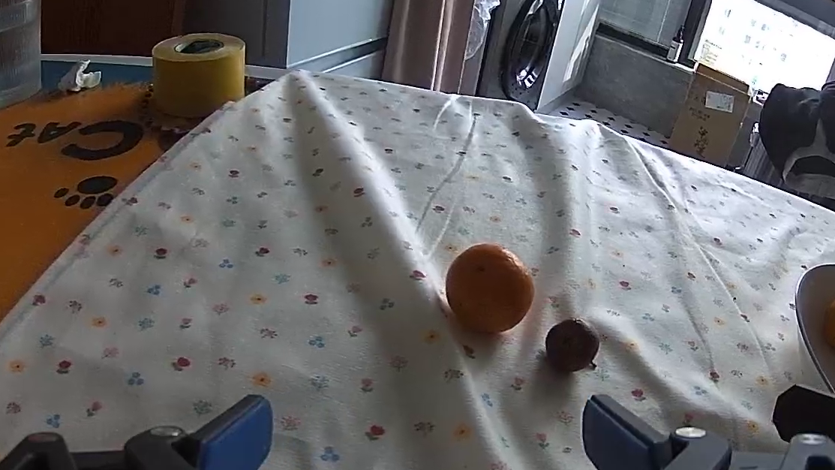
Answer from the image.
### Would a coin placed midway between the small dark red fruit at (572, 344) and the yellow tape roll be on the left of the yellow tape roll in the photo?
No

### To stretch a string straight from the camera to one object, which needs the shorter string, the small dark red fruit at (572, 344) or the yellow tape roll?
The small dark red fruit

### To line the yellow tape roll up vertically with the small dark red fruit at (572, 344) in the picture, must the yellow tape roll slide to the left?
No

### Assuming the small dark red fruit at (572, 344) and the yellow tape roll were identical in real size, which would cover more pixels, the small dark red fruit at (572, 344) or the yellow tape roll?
The small dark red fruit

